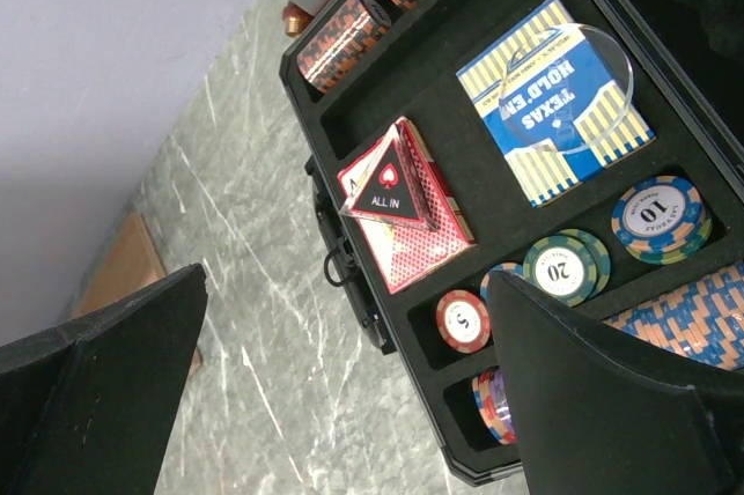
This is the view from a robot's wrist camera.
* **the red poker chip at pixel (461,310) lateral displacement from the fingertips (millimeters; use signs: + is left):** -67
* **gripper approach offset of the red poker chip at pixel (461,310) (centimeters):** 7.5
